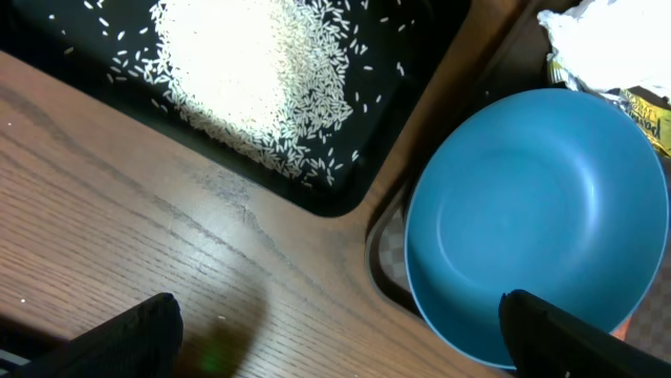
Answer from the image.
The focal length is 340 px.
How far to the side of the end effector does the black tray @ <34, 40> lie (cm)? Reply in plain English.
Answer:
19.7 cm left.
Left or right of the gripper: the dark-blue bowl @ <539, 213>? Reply in plain English.
Answer:
That's right.
How far above or below the gripper's pointing line is the black tray @ <34, 40> in the wrist camera image (cm)? Reply in plain English.
Answer:
6.3 cm up in the tool frame.
Along the gripper's forward direction, how far do the fingertips have left to the dark-blue bowl @ <539, 213> (cm)? Reply in plain English.
Answer:
Around 17.5 cm forward.
